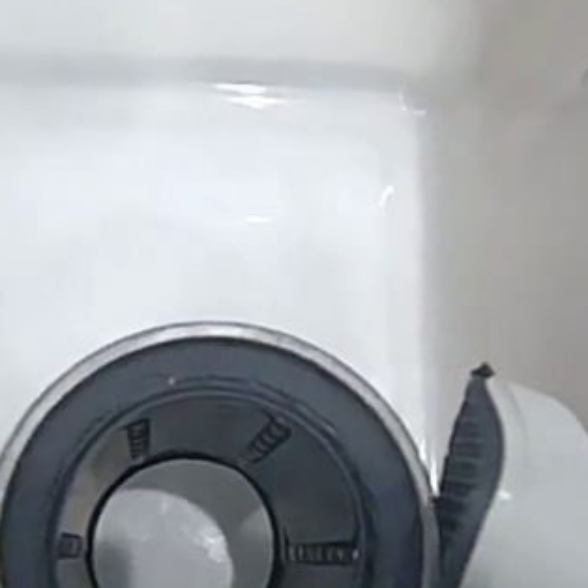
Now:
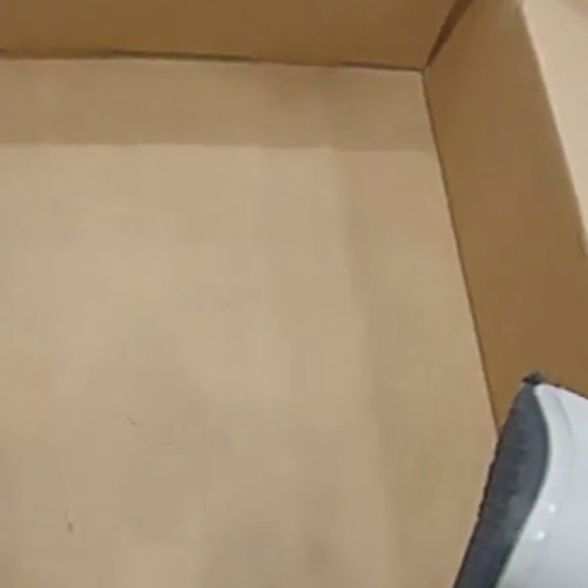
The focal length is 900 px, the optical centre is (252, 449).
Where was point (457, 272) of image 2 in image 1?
out of view
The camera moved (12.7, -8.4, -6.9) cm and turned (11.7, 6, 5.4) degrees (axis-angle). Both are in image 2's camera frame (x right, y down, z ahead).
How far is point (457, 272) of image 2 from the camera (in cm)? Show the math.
Same point in image 1: out of view, so can't triangulate
Estimated depth ~ 33.6 cm
